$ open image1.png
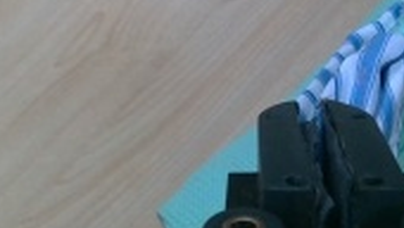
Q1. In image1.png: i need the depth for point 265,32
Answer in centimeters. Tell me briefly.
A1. I'd estimate 24.4cm.

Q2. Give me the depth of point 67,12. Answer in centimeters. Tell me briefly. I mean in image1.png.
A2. Its depth is about 27.7cm.

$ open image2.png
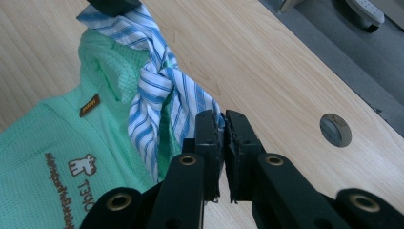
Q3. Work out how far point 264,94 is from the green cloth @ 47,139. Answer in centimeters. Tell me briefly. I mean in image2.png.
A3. 25.5cm

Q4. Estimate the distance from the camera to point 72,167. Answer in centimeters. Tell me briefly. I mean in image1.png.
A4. The depth is 23.4cm.

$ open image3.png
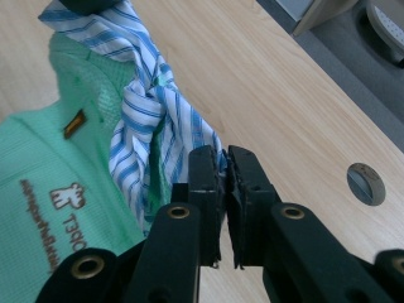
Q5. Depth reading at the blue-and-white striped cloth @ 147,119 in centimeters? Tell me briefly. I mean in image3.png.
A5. The blue-and-white striped cloth @ 147,119 sits about 10.1cm away.

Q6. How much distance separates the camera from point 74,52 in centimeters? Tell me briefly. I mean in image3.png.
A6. Somewhere near 12.9cm.

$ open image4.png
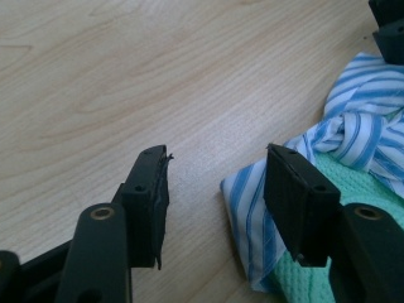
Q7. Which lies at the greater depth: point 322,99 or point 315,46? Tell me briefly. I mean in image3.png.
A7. The farther one is point 315,46.

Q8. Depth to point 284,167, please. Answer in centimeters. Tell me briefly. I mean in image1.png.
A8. Maybe 8.3cm.

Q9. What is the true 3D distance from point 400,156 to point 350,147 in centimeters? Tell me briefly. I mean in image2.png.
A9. The distance is about 7.8cm.

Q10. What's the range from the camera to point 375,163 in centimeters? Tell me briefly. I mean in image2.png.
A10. Around 27.1cm.

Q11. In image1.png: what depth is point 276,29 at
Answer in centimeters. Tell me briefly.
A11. The depth is 24.3cm.

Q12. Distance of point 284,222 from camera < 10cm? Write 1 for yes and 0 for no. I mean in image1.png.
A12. 1

